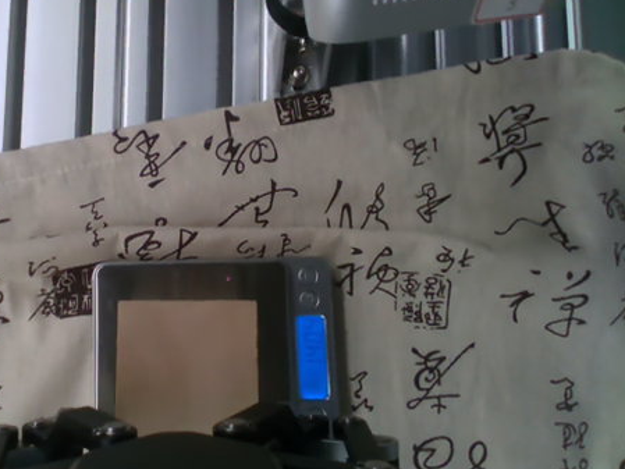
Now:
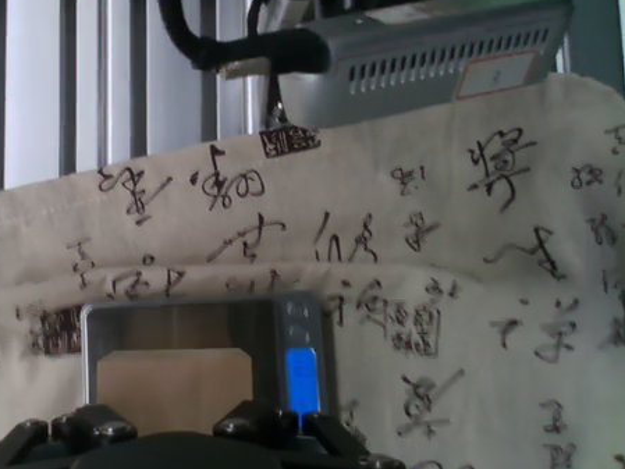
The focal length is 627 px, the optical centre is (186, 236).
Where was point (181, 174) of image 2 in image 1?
[195, 139]
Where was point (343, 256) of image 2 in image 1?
[354, 225]
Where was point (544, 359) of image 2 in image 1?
[556, 334]
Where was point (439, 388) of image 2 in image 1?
[449, 361]
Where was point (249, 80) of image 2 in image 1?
[265, 50]
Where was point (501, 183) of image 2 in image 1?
[513, 156]
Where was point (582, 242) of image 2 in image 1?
[594, 216]
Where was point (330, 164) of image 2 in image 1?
[344, 134]
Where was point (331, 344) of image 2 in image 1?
[342, 313]
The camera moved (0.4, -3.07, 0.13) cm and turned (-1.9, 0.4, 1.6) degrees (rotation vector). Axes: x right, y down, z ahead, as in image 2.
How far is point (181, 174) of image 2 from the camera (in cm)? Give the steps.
Same point in image 1: (195, 139)
Lens distortion: small
Corrected for the turn = (195, 139) rotated by (1.9, -0.4, -1.6) degrees = (188, 117)
Disparity in y = 117 - 174 = -57 px
Pixels from centre = 117 - 236 = -119 px
Depth = (focal length × move down - pixels from centre × move ahead) / disparity = (627 × (-3.07) - (-119) × 0.13) / (-57) = (-1924.89 - (-15.47)) / (-57) = -1909.42 / (-57) = 33.5 cm
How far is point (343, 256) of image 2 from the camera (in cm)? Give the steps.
Same point in image 1: (354, 225)
Lens distortion: small
Corrected for the turn = (354, 225) rotated by (1.9, -0.4, -1.6) degrees = (349, 200)
Disparity in y = 200 - 256 = -56 px
Pixels from centre = 200 - 236 = -36 px
Depth = (focal length × move down - pixels from centre × move ahead) / disparity = (627 × (-3.07) - (-36) × 0.13) / (-56) = (-1924.89 - (-4.68)) / (-56) = -1920.21 / (-56) = 34.3 cm
